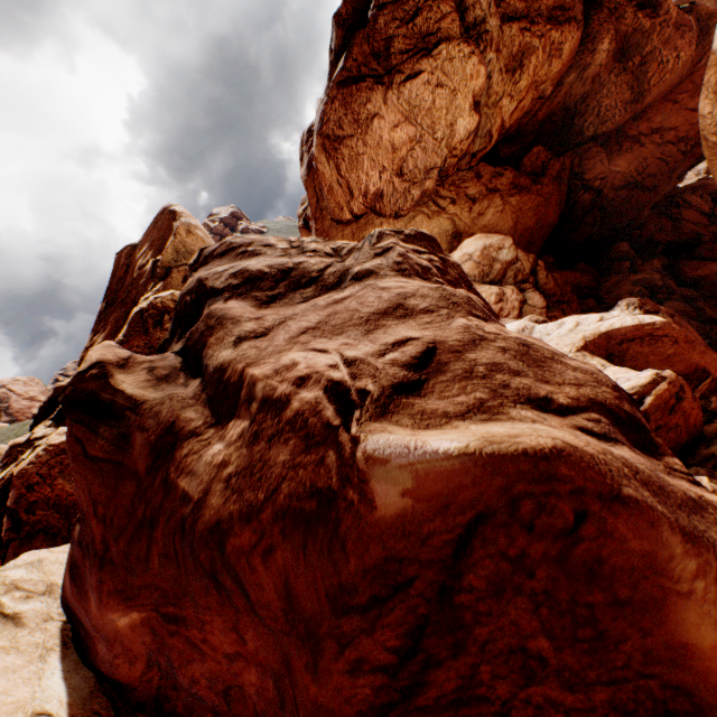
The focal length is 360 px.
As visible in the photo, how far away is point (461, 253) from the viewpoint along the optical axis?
25594 mm

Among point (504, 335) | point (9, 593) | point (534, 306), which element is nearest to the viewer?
point (504, 335)

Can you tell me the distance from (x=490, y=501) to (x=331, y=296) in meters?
7.56

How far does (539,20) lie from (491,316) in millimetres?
25899

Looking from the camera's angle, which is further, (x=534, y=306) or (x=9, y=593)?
(x=534, y=306)

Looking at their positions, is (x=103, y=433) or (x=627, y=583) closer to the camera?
(x=627, y=583)

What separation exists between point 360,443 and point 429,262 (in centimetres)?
983

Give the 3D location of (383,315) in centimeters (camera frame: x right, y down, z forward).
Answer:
(60, -103, 852)

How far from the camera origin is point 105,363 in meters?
10.1

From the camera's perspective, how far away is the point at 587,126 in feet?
94.0

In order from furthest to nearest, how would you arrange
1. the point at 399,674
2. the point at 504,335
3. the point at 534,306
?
the point at 534,306 → the point at 504,335 → the point at 399,674

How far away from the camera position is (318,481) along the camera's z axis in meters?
5.61

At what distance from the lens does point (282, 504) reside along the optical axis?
225 inches

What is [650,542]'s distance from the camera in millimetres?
4789

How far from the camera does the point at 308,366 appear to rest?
6.88m

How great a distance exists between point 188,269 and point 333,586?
12.5 meters

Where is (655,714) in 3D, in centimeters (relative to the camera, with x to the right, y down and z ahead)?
(426, 509, 513)

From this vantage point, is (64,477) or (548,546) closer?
(548,546)

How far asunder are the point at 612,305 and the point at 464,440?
3329 cm

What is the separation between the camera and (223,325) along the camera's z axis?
9.50m

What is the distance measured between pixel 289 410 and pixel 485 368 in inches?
150

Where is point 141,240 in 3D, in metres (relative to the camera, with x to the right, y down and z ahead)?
(-16.72, -9.12, 27.66)

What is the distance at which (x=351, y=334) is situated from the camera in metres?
7.86
